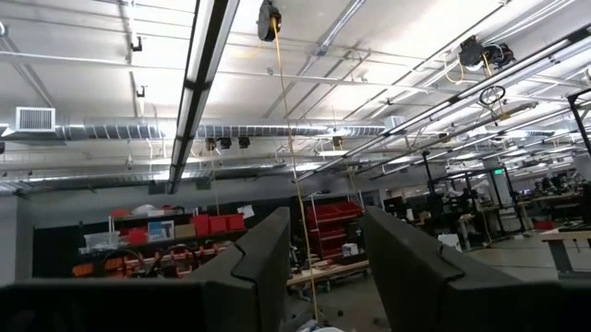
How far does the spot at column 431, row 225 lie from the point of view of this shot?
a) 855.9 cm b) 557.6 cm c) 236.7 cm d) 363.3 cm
d) 363.3 cm
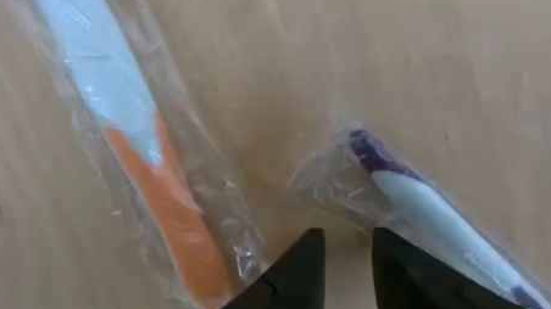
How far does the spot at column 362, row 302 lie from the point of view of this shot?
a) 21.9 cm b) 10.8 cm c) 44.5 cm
b) 10.8 cm
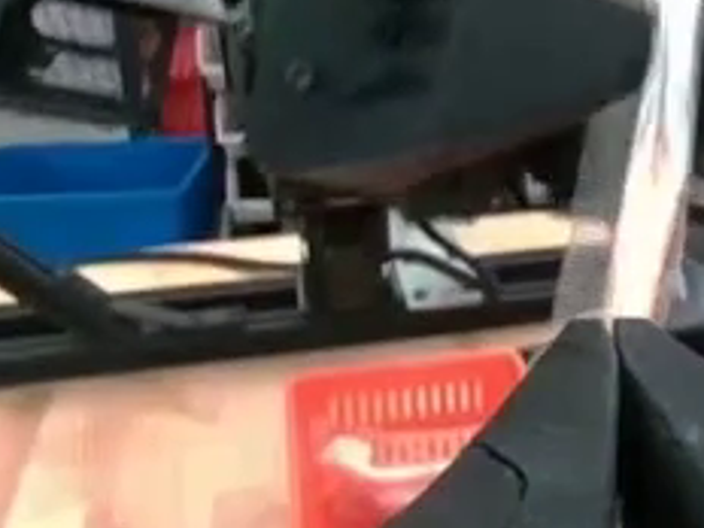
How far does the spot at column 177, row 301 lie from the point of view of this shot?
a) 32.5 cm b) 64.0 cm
b) 64.0 cm
